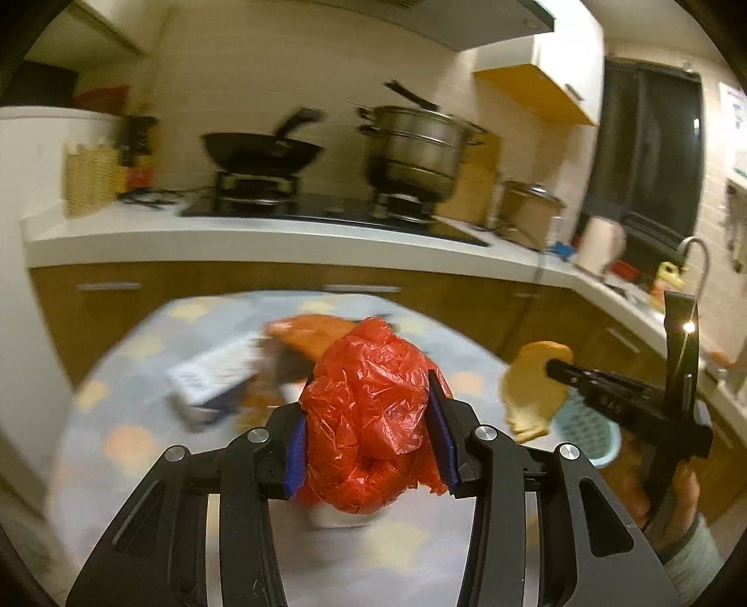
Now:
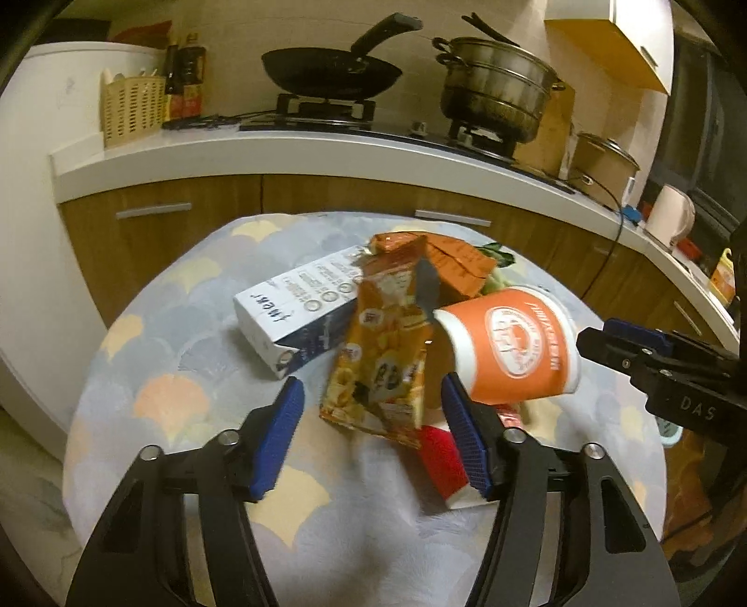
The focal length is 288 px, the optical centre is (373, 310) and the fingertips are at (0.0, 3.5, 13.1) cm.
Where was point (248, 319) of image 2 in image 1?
[179, 389]
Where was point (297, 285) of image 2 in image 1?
[215, 363]
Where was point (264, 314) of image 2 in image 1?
[190, 387]
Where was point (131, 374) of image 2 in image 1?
[101, 425]
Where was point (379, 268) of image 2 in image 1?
[272, 349]
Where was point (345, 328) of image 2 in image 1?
[244, 396]
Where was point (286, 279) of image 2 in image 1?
[208, 357]
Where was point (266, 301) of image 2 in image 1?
[192, 376]
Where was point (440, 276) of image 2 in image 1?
[310, 355]
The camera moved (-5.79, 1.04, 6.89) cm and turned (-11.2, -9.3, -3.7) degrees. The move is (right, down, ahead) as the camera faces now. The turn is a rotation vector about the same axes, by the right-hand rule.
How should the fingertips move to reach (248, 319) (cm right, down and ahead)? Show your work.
Same point in image 1: (179, 389)
Lens distortion: too large to triangulate
Depth by eye ≈ 17.4 cm
Right of the camera ≈ -8.1 cm
Down from the camera ≈ 0.6 cm
Offset = (right, down, depth) - fingertips = (-8.1, 0.6, 17.4) - (0.0, 3.5, 13.1) = (-8.1, -2.9, 4.3) cm
Between the fingers? no
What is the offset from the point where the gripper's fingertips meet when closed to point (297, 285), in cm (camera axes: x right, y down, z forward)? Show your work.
Same point in image 1: (215, 363)
Lens distortion: too large to triangulate
Depth by eye ≈ 19.9 cm
Right of the camera ≈ -5.4 cm
Down from the camera ≈ -1.7 cm
Offset = (right, down, depth) - fingertips = (-5.4, -1.7, 19.9) - (0.0, 3.5, 13.1) = (-5.4, -5.2, 6.8) cm
Between the fingers? no
